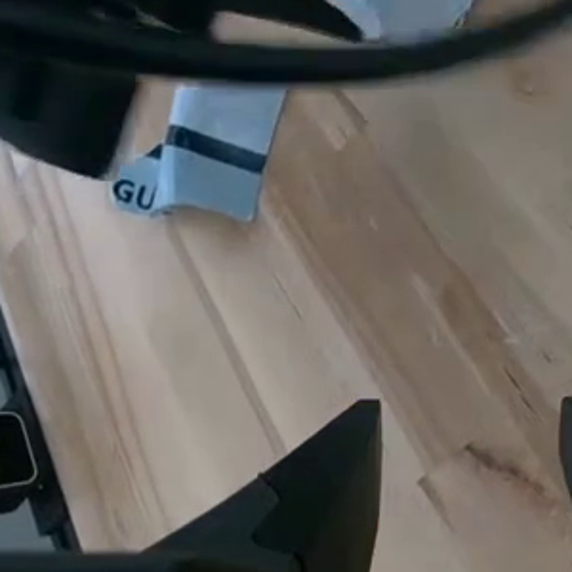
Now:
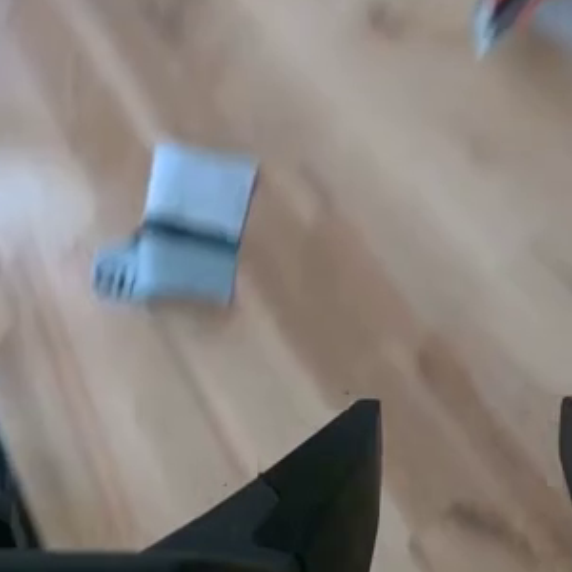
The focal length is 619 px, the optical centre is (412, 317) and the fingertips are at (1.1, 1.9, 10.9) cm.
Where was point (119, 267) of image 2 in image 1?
[139, 180]
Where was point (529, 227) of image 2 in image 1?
[570, 173]
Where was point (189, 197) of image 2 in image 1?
[215, 114]
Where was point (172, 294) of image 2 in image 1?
[192, 208]
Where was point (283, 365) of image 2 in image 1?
[302, 289]
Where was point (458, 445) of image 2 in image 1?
[478, 385]
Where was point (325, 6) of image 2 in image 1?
out of view
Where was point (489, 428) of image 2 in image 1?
[509, 371]
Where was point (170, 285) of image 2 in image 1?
[191, 199]
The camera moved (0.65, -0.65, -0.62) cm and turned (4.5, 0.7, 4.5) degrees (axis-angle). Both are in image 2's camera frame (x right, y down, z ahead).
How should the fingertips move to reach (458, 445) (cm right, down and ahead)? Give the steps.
In image 1: (478, 385)
Lens distortion: small
Corrected for the turn = (478, 385) rotated by (-4.5, -0.7, -4.5) degrees = (478, 429)
Parallax in x = 478 − 458 = 20 px
Pixels from centre = 478 − 412 = 66 px
Depth = (focal length × move right − pixels from centre × move ahead) ÷ parallax = (619 × 0.65 − 66 × (-0.62)) ÷ 20 = (402.35 − (-40.92)) ÷ 20 = 443.27 ÷ 20 = 22.2 cm
Right of the camera = (x − centre x) × depth ÷ focal length = (458 − 412) × 22.2 ÷ 619 = 1.6 cm
Down from the camera = (y − centre y) × depth ÷ focal length = (445 − 317) × 22.2 ÷ 619 = 4.6 cm
From the fingertips = (right, down, depth) − fingertips = (1.6, 4.6, 22.2) − (1.1, 1.9, 10.9) = (0.5, 2.7, 11.3) cm
If I closed now, would that point be between the fingertips? no
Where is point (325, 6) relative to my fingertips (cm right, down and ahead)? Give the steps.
In image 1: out of view, so can't triangulate
Estimated depth ≈ 27.5 cm
Right of the camera = (x − centre x) × depth ÷ focal length = (325 − 412) × 27.5 ÷ 619 = -3.9 cm
Down from the camera = (y − centre y) × depth ÷ focal length = (6 − 317) × 27.5 ÷ 619 = -13.8 cm
From the fingertips = (right, down, depth) − fingertips = (-3.9, -13.8, 27.5) − (1.1, 1.9, 10.9) = (-5.0, -15.7, 16.6) cm
If I closed now, would that point be between the fingertips? no
